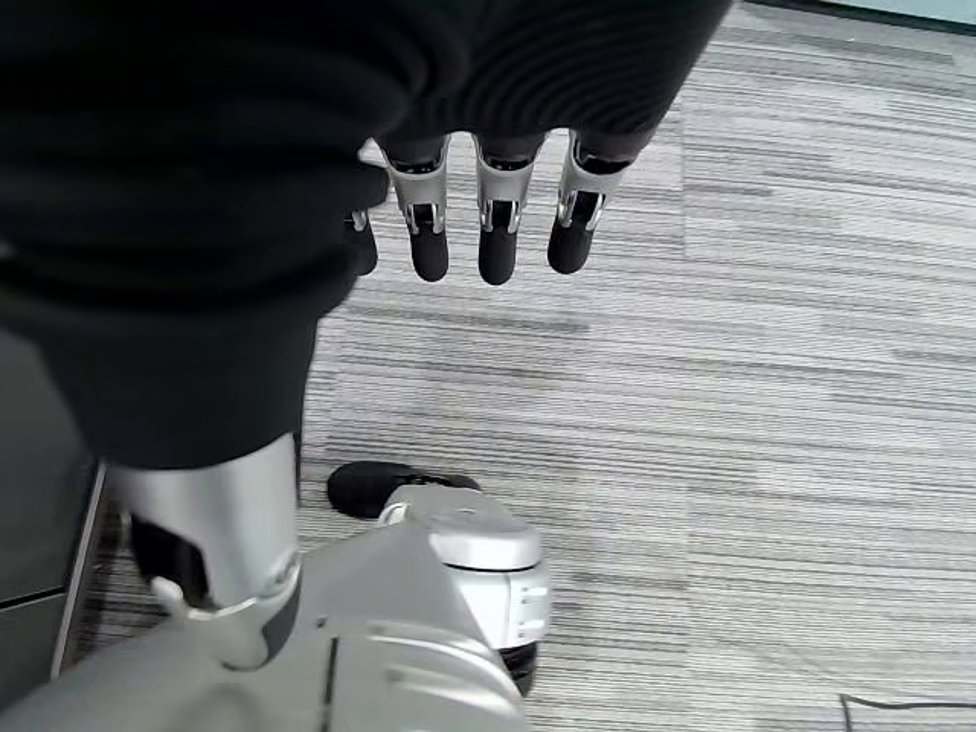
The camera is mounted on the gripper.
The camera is 0.599 metres above the floor.
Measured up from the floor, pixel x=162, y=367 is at 0.546 metres.
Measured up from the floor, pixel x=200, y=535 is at 0.528 metres.
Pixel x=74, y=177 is 0.561 metres above the floor.
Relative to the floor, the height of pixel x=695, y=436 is 0.000 metres.
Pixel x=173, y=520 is 0.531 metres above the floor.
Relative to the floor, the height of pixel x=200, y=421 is 0.539 metres.
